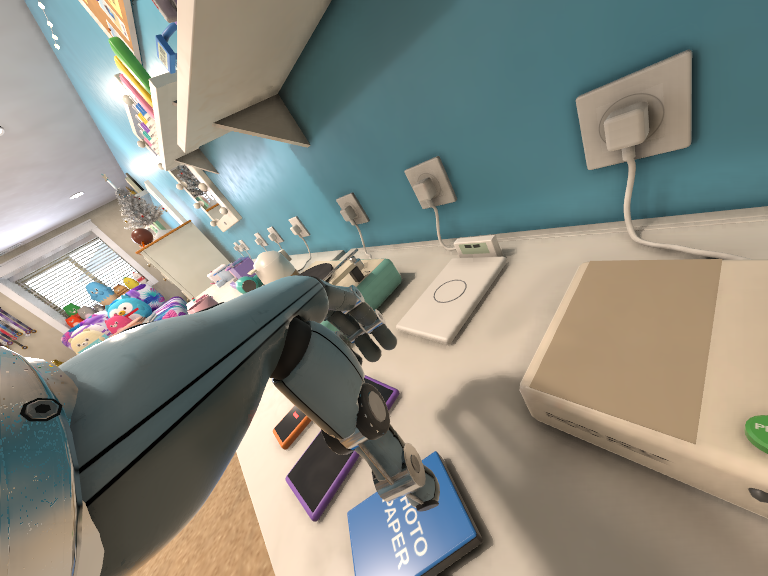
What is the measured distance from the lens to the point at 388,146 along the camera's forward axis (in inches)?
20.01

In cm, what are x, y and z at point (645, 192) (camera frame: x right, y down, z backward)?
(30.6, -11.2, -31.5)

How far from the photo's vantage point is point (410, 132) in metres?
0.458

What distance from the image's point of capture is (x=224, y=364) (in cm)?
6.5

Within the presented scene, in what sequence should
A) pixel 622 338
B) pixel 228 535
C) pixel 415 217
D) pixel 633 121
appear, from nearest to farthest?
pixel 622 338
pixel 633 121
pixel 415 217
pixel 228 535

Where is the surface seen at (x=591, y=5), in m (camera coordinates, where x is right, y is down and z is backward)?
(0.192, -0.261, -0.249)

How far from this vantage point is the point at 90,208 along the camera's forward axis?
4233 mm

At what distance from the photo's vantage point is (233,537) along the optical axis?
1.166m

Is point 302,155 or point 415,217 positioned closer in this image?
point 415,217

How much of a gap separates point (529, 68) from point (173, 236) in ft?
9.225

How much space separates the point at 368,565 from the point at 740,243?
0.416 metres

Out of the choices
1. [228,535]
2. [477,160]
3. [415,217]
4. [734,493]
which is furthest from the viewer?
[228,535]

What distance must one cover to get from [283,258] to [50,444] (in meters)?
0.916

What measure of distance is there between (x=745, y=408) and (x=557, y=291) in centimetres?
18.6

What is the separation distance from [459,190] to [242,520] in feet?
5.303

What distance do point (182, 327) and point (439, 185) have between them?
48.3 cm

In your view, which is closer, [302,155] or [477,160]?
[477,160]

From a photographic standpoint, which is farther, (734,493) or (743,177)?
(743,177)

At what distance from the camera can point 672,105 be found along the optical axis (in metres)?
0.252

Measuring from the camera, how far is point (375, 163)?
0.560 m

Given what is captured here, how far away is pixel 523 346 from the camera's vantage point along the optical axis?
27.8 centimetres

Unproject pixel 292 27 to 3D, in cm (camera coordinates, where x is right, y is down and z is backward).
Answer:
(-13.4, -38.1, -39.3)

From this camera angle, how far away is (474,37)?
31.8 centimetres
